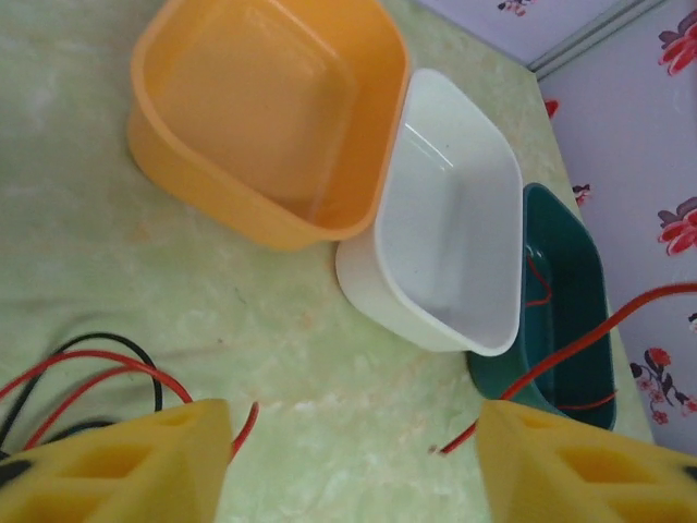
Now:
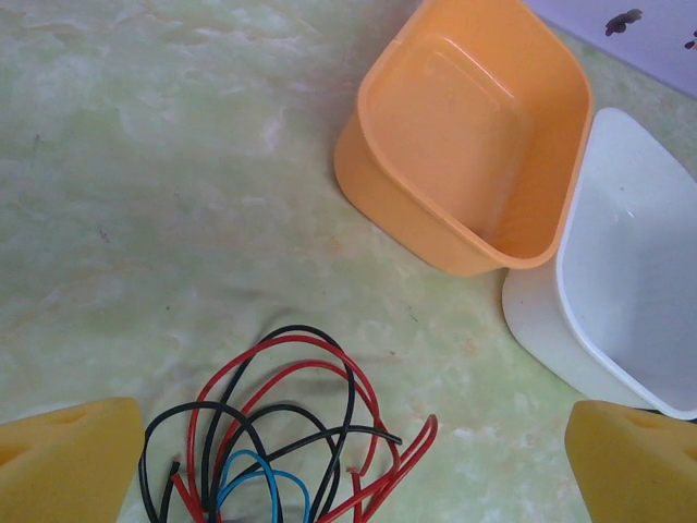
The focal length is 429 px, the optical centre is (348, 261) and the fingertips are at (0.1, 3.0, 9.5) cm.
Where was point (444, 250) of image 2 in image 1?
[263, 228]
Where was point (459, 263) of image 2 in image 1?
[281, 239]
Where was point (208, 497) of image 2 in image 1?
out of view
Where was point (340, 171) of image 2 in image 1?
[136, 150]
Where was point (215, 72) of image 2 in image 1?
out of view
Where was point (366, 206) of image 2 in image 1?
[174, 188]
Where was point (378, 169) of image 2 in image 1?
[169, 149]
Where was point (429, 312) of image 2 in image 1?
[259, 291]
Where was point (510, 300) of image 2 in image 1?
[342, 267]
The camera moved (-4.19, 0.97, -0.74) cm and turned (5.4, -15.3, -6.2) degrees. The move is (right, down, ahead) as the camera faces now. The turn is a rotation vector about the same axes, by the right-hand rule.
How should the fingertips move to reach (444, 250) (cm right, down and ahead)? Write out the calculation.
In image 1: (263, 228)
Lens distortion: small
Without the rotation = (263, 228) rotated by (-5.4, 15.3, 6.2) degrees = (380, 266)
Shift in x = 380 − 444 = -64 px
Pixels from centre = 380 − 348 = 32 px
Depth = (focal length × move right − pixels from centre × move ahead) ÷ shift = (429 × (-4.19) − 32 × (-0.74)) ÷ (-64) = (-1797.51 − (-23.68)) ÷ (-64) = -1773.83 ÷ (-64) = 27.7 cm
Right of the camera = (x − centre x) × depth ÷ focal length = (444 − 348) × 27.7 ÷ 429 = 6.2 cm
Down from the camera = (y − centre y) × depth ÷ focal length = (250 − 261) × 27.7 ÷ 429 = -0.7 cm
From the fingertips = (right, down, depth) − fingertips = (6.2, -0.7, 27.7) − (0.1, 3.0, 9.5) = (6.1, -3.7, 18.2) cm
Between the fingers? no
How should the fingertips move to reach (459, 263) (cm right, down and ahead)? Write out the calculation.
In image 1: (281, 239)
Lens distortion: small
Without the rotation = (281, 239) rotated by (-5.4, 15.3, 6.2) degrees = (397, 279)
Shift in x = 397 − 459 = -62 px
Pixels from centre = 397 − 348 = 49 px
Depth = (focal length × move right − pixels from centre × move ahead) ÷ shift = (429 × (-4.19) − 49 × (-0.74)) ÷ (-62) = (-1797.51 − (-36.26)) ÷ (-62) = -1761.25 ÷ (-62) = 28.4 cm
Right of the camera = (x − centre x) × depth ÷ focal length = (459 − 348) × 28.4 ÷ 429 = 7.3 cm
Down from the camera = (y − centre y) × depth ÷ focal length = (263 − 261) × 28.4 ÷ 429 = 0.1 cm
From the fingertips = (right, down, depth) − fingertips = (7.3, 0.1, 28.4) − (0.1, 3.0, 9.5) = (7.2, -2.9, 18.9) cm
Between the fingers? no
